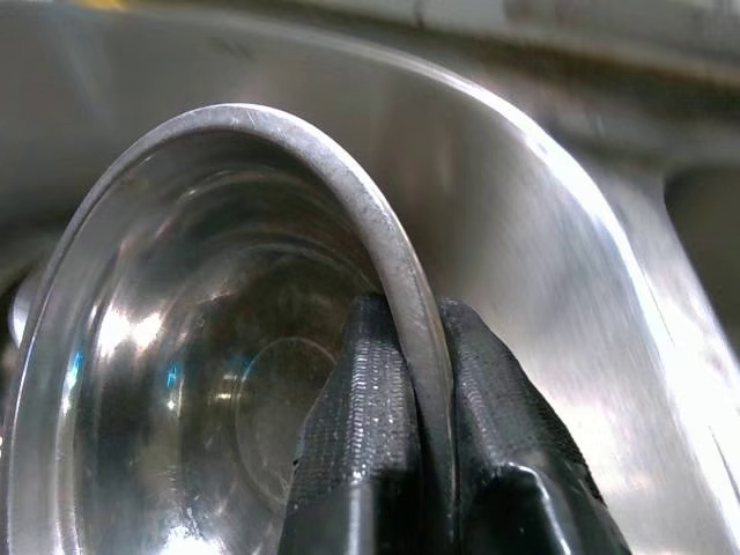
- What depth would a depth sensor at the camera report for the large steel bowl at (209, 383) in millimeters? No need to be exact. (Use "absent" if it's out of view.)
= 157
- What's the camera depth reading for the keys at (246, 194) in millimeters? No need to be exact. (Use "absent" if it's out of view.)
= absent
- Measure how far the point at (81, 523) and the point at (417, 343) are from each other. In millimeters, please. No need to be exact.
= 144
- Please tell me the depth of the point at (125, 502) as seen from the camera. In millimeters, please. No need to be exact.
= 150
